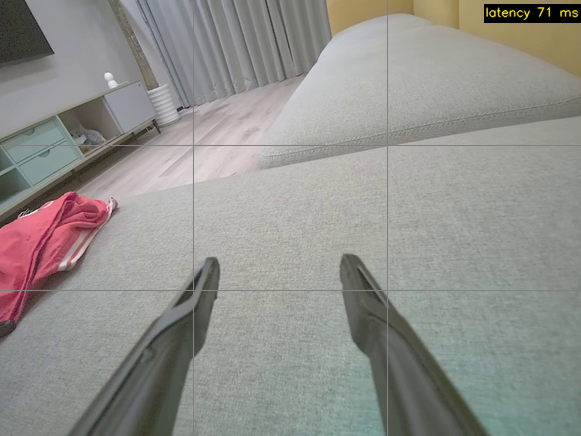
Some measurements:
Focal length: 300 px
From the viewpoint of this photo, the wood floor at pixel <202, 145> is 2.11 meters away.
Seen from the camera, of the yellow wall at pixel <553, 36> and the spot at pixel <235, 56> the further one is the spot at pixel <235, 56>.
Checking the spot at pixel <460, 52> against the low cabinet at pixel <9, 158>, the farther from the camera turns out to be the low cabinet at pixel <9, 158>.
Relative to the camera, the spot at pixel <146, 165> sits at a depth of 2.11 meters.
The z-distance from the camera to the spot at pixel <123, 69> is 3.02 meters.
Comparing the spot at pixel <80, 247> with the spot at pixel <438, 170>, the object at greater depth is the spot at pixel <80, 247>.
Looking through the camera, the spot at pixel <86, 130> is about 2.41 meters away.
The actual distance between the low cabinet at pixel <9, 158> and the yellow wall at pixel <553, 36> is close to 2.42 meters.
